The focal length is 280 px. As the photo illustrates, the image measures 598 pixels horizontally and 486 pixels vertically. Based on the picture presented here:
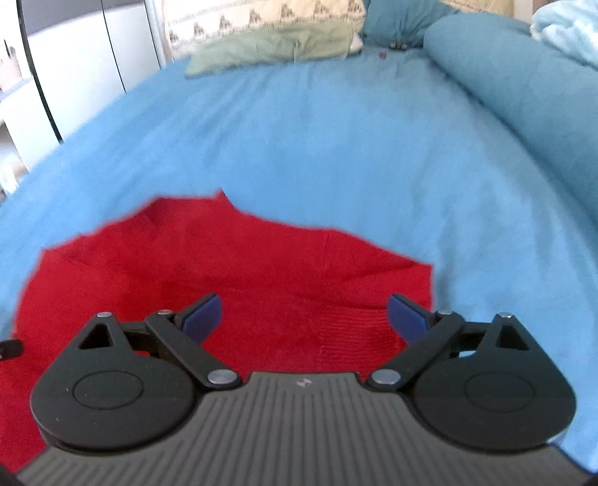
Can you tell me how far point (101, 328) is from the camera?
0.072m

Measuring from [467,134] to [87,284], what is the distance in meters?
0.580

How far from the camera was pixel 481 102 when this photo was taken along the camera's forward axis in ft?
1.581

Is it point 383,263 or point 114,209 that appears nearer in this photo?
point 383,263

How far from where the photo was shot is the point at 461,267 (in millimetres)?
212

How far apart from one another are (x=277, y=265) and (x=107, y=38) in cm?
137.2

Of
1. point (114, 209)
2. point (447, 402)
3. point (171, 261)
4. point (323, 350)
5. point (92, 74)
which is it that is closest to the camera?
point (447, 402)

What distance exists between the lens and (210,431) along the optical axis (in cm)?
4.2

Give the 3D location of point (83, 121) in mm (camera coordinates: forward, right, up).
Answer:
(781, -884, 473)

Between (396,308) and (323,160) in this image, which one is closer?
(396,308)

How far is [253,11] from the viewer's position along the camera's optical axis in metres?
0.941

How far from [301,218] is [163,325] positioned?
0.216 meters

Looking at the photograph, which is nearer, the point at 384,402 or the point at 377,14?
the point at 384,402

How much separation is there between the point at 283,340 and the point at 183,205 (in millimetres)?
211

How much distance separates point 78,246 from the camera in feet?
0.932

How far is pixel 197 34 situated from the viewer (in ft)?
3.343

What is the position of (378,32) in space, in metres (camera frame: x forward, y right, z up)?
(0.874, 0.307, 0.842)

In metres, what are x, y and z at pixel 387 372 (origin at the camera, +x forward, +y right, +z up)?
(0.059, 0.020, -0.032)

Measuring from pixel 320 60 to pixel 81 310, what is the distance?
909mm

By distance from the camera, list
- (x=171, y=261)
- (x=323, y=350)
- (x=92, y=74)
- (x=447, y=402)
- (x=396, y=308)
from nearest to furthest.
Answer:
(x=447, y=402), (x=396, y=308), (x=323, y=350), (x=171, y=261), (x=92, y=74)

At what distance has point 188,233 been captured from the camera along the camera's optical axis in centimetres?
27.8

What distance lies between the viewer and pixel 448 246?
23.2cm

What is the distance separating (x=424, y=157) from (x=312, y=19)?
3.453 ft
